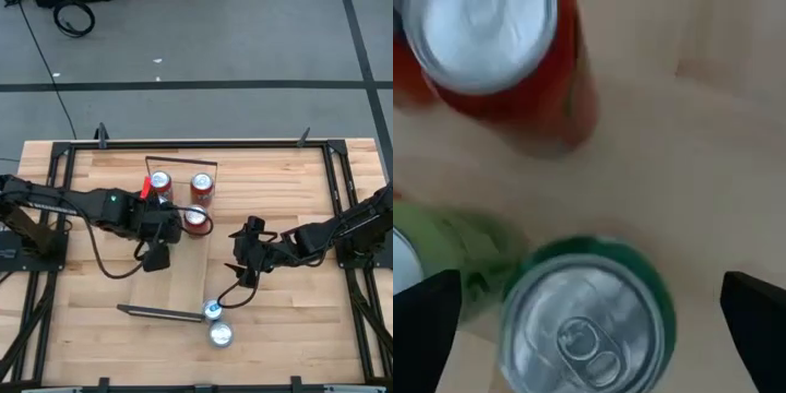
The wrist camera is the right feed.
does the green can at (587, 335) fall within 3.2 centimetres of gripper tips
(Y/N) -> Y.
